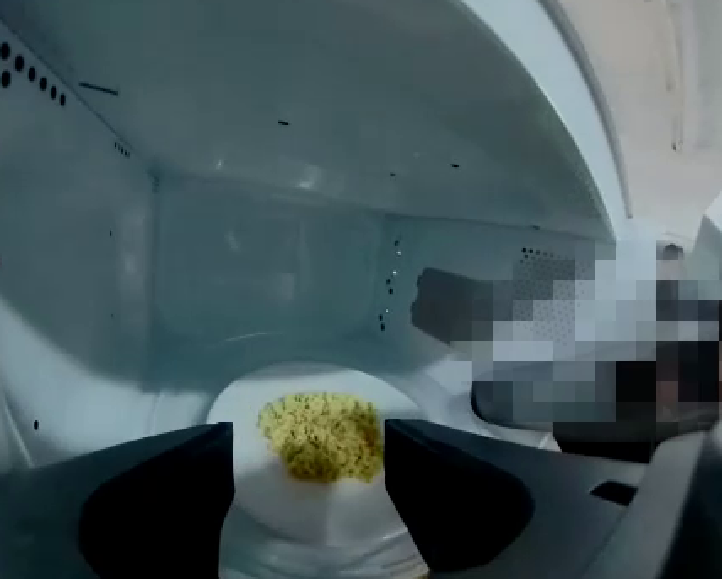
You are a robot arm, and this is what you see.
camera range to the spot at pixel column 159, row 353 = 19 centimetres
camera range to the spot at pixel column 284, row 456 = 13 centimetres
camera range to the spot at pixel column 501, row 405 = 21 centimetres
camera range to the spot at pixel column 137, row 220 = 16 centimetres
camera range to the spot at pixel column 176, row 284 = 21 centimetres
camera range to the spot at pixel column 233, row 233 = 24 centimetres
